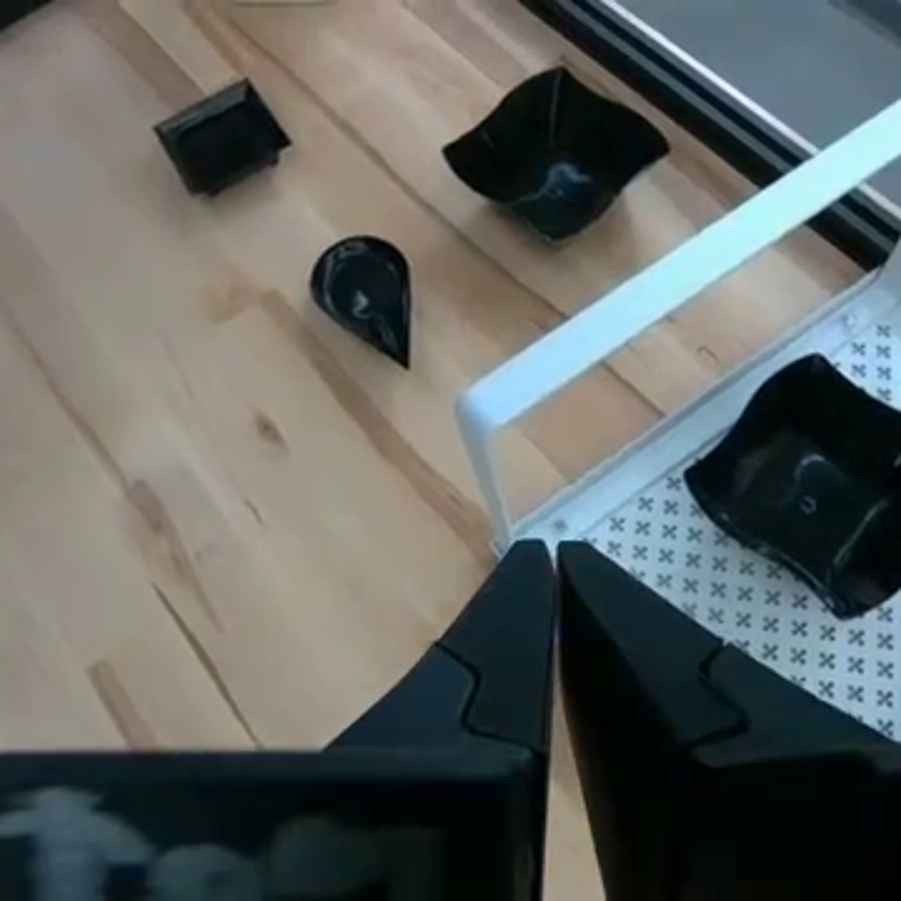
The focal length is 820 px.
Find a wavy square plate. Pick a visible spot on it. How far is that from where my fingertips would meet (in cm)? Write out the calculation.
Where the fingertips would meet: at (570, 586), depth ≈ 10.9 cm
Wavy square plate: at (834, 489), depth ≈ 35.2 cm
Ahead = object depth - fingertip depth = 35.2 - 10.9 = 24.3 cm
Right of the fingertips ≈ 13.8 cm
Down from the fingertips ≈ 0.0 cm
Straight-line distance = √(ahead² + right² + down²) = √(24.3² + 13.8² + 0.0²) = 27.9 cm
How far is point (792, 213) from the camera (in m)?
0.235
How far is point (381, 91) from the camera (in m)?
0.480
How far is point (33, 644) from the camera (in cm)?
36.6
